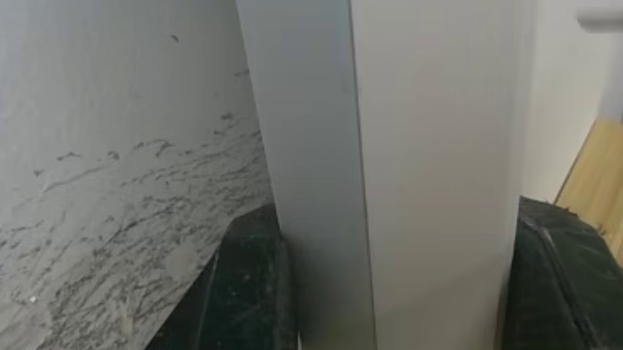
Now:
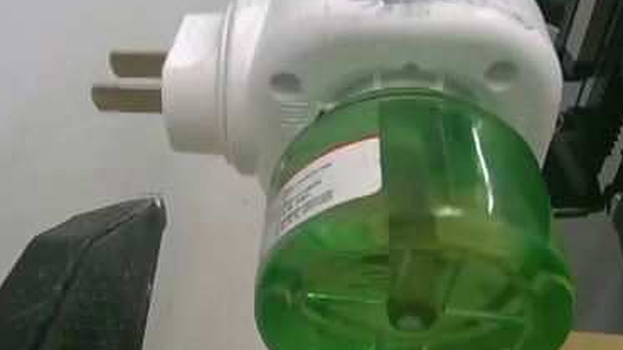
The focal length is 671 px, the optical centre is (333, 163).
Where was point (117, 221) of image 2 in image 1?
on the gripper
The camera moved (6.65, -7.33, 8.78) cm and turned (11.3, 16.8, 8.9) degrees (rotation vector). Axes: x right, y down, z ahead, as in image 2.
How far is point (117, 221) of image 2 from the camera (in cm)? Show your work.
Same point in image 1: it moves with the camera, so can't triangulate
Estimated depth ≈ 8.7 cm
